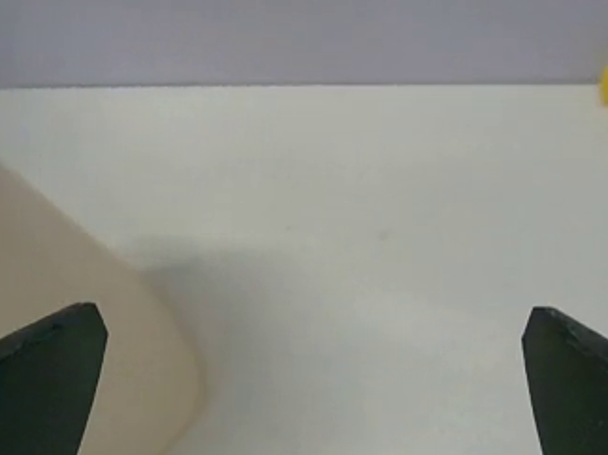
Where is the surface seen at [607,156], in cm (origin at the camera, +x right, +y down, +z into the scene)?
(21.8, -5.1, 51.9)

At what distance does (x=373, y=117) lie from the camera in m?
0.63

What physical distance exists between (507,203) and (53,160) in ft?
1.62

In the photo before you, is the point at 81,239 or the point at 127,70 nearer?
the point at 81,239

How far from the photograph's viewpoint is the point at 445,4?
0.54 metres

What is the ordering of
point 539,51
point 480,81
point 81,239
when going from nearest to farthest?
point 81,239 → point 539,51 → point 480,81

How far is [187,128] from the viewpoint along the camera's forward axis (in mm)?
730

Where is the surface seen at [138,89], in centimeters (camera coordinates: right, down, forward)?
(-17.6, -14.7, 79.5)

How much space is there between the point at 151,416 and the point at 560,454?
1.396 ft

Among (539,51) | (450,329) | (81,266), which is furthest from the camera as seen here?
(539,51)

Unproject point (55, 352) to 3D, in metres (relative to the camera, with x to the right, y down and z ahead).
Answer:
(-0.043, 0.022, 0.130)

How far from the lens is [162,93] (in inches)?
30.44

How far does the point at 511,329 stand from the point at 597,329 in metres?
0.06

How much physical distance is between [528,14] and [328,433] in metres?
0.33

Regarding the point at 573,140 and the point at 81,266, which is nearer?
the point at 81,266

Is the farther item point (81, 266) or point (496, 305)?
point (496, 305)

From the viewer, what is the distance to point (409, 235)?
56.0 cm

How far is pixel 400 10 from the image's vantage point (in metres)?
0.56

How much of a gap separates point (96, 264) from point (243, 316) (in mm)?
158

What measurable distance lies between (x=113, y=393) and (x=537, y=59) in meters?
0.39

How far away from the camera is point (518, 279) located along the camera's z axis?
19.86 inches

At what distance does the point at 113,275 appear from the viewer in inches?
18.82

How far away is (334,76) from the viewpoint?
2.175ft
